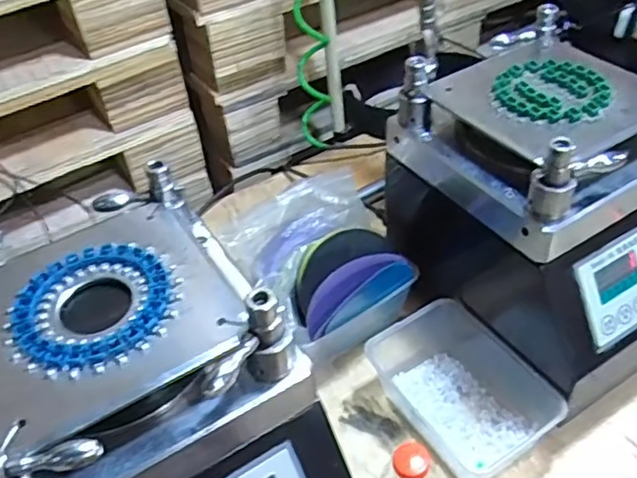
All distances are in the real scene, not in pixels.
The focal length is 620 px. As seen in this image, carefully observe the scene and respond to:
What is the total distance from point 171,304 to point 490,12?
101.8cm

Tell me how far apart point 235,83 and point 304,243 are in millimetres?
353

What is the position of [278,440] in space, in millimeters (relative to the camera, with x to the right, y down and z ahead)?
(-28, 143, 439)

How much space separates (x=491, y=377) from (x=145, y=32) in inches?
25.34

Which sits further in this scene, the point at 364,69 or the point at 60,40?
the point at 364,69

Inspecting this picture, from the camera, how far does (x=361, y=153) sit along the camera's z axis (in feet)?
3.194

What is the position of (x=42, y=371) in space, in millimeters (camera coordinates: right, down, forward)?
(-172, 83, 387)

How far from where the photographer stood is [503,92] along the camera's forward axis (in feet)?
1.888

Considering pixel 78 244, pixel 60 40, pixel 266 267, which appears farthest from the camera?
pixel 60 40

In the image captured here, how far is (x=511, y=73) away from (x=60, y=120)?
688 millimetres

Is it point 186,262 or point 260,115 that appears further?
point 260,115

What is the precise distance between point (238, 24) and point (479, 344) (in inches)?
21.96

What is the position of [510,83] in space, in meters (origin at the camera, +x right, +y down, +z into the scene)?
(0.182, -0.147, 0.587)

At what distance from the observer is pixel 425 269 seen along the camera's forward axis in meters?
0.724

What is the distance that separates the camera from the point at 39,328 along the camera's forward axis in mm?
410

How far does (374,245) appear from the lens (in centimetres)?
70.2

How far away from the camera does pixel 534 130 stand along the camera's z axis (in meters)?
0.543

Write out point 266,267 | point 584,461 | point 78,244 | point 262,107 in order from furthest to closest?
1. point 262,107
2. point 266,267
3. point 584,461
4. point 78,244

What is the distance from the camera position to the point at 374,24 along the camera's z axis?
47.11 inches

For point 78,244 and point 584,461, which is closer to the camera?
point 78,244

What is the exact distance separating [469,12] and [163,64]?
60.7 centimetres

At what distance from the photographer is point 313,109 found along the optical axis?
100.7 cm

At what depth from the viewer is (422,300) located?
73.9 cm
